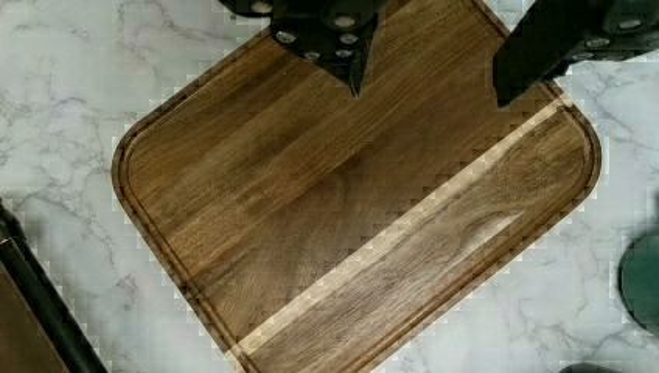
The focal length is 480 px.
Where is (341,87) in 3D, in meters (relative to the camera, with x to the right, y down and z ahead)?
(0.004, -0.090, 0.458)

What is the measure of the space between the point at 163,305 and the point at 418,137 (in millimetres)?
286

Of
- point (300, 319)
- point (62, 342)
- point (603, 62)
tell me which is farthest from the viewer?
point (603, 62)

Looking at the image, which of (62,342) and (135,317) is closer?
(62,342)

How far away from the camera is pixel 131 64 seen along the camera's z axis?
0.479 m

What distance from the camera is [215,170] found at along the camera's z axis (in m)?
0.452

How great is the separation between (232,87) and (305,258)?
17.8 cm

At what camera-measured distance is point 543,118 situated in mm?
454

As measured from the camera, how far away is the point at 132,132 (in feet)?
1.518

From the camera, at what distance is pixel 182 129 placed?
458mm

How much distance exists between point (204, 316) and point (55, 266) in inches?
6.06

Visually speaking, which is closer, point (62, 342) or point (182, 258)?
point (62, 342)

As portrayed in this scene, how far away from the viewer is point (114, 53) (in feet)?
1.581

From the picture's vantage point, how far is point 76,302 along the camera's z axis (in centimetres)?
45.2

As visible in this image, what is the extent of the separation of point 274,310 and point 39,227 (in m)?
0.239

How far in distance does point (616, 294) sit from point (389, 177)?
0.235 m

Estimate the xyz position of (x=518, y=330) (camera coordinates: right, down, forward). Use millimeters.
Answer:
(166, 136, 439)

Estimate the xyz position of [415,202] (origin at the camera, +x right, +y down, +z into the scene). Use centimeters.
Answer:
(7.3, 2.0, 44.3)

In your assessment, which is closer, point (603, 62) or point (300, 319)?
point (300, 319)

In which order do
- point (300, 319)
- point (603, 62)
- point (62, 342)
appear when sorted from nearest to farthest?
point (62, 342) → point (300, 319) → point (603, 62)

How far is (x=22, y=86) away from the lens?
0.480 m

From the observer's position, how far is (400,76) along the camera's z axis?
1.506 ft

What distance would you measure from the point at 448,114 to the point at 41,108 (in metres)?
0.398
